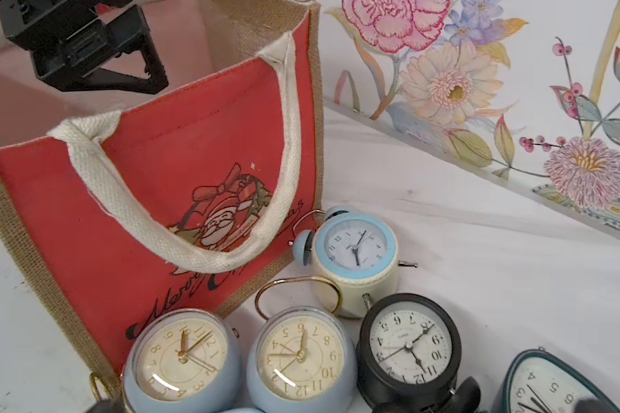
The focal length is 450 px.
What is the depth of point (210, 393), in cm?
33.6
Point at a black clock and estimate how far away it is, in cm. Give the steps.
Pixel: (408, 365)
Edge pixels: (358, 385), (460, 346)
Size in the image = √((460 - 358)² + (385 - 346)²) = 109 px
Actual size ≈ 8.5 cm
Distance from the camera = focal length · actual size / size in the image = 450 · 8.5 / 109 = 35.1 cm
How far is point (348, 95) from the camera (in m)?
0.689
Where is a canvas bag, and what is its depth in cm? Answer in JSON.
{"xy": [141, 213], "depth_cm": 27.4}
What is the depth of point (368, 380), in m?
0.350
